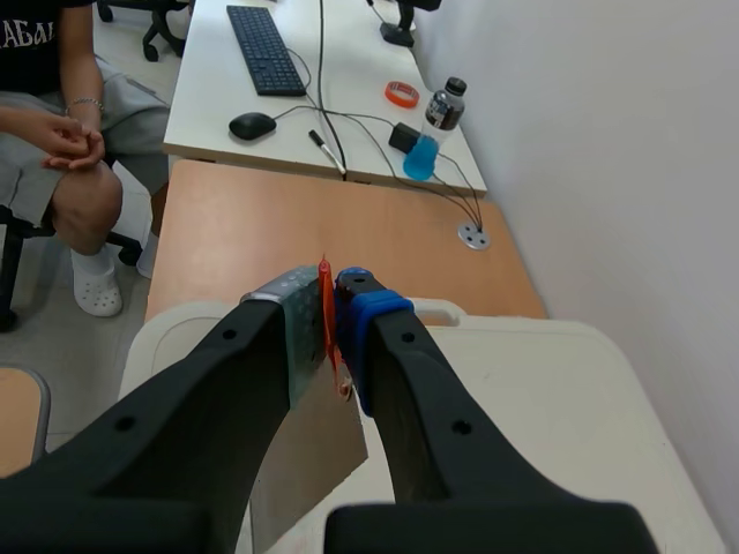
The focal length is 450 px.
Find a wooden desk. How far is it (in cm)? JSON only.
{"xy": [348, 247], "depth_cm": 81.5}
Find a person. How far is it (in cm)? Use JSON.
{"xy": [69, 128], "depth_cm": 81.0}
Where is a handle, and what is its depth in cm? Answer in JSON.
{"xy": [326, 302], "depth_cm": 12.1}
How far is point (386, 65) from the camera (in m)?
1.27
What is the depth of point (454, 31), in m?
1.27
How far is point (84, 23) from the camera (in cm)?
97.9
